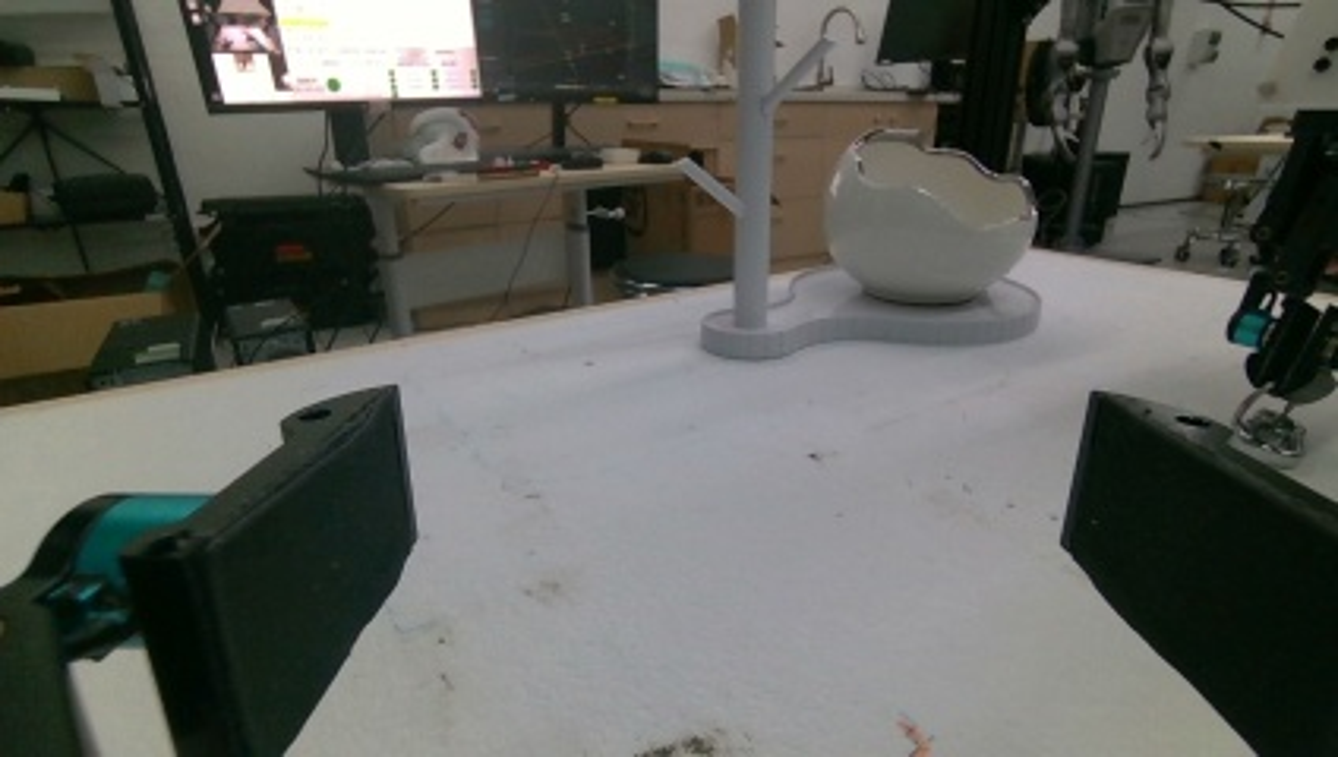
the bowl near (932, 219) span across (cm):
12.6
the bowl near (932, 219) distance to camera (cm):
40.5
